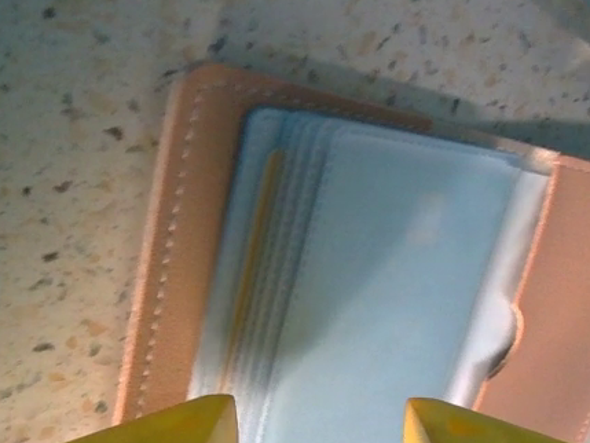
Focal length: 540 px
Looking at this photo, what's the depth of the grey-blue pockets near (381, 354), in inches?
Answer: About 4.5 in.
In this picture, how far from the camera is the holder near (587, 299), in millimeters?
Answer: About 153 mm.
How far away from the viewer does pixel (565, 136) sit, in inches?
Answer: About 6.0 in.
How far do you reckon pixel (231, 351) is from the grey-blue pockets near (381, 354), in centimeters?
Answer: About 3.5 cm.
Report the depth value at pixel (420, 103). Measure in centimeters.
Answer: About 11.6 cm.
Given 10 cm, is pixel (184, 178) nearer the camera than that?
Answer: Yes.
